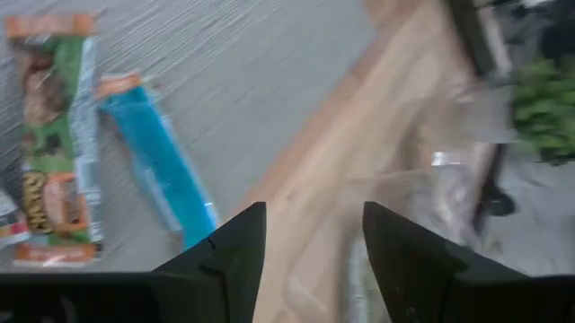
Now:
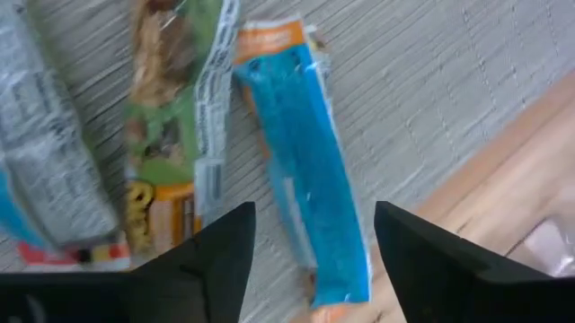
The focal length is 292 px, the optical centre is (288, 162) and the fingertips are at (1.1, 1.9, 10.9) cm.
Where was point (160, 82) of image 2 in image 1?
[43, 111]
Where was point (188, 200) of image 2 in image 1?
[71, 183]
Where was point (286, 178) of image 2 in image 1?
[146, 170]
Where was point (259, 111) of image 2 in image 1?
[118, 128]
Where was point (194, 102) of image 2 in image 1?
[69, 123]
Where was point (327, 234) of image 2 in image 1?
[181, 202]
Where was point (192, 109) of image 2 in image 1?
[68, 127]
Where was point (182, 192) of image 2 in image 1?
[67, 178]
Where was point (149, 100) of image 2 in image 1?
[37, 121]
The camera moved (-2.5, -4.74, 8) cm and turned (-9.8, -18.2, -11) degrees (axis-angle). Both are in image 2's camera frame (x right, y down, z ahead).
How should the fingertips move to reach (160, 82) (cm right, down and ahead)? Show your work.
Match in image 1: (43, 111)
Lens distortion: small
With the camera's turn undone = (43, 111) rotated by (9.8, 18.2, 11) degrees = (179, 39)
Parallax in y = 39 - 82 = -43 px
Pixels from centre = 39 - 162 = -123 px
Depth = (focal length * move down - pixels from centre * move ahead) / parallax = (292 * (-4.74) - (-123) * 8) / (-43) = (-1384.08 - (-984)) / (-43) = -400.08 / (-43) = 9.3 cm
Right of the camera = (x - centre x) * depth / focal length = (160 - 288) * 9.3 / 292 = -4.1 cm
Down from the camera = (y - centre y) * depth / focal length = (82 - 162) * 9.3 / 292 = -2.5 cm
From the fingertips = (right, down, depth) - fingertips = (-4.1, -2.5, 9.3) - (1.1, 1.9, 10.9) = (-5.2, -4.4, -1.6) cm
Would closing now pinch that exact spot? no
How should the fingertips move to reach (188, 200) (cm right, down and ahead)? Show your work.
Match in image 1: (71, 183)
Lens distortion: small
With the camera's turn undone = (71, 183) rotated by (9.8, 18.2, 11) degrees = (193, 106)
Parallax in y = 106 - 200 = -94 px
Pixels from centre = 106 - 162 = -56 px
Depth = (focal length * move down - pixels from centre * move ahead) / parallax = (292 * (-4.74) - (-56) * 8) / (-94) = (-1384.08 - (-448)) / (-94) = -936.08 / (-94) = 10.0 cm
Right of the camera = (x - centre x) * depth / focal length = (188 - 288) * 10.0 / 292 = -3.4 cm
Down from the camera = (y - centre y) * depth / focal length = (200 - 162) * 10.0 / 292 = 1.3 cm
From the fingertips = (right, down, depth) - fingertips = (-3.4, 1.3, 10.0) - (1.1, 1.9, 10.9) = (-4.5, -0.6, -0.9) cm
Would closing now pinch that exact spot? maybe
